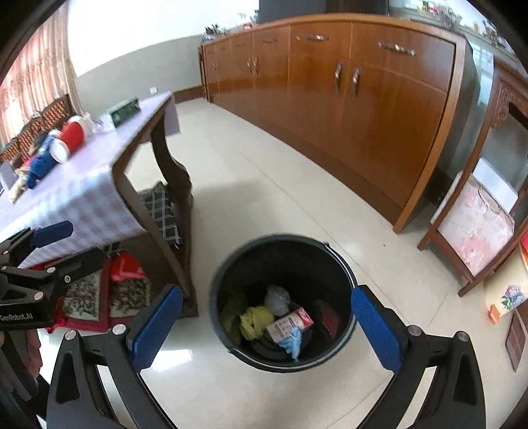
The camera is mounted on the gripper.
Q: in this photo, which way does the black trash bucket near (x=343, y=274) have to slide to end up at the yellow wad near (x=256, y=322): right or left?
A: Left.
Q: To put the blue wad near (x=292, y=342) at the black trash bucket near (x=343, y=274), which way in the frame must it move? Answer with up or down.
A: Up.
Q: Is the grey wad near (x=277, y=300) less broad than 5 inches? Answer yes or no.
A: Yes.
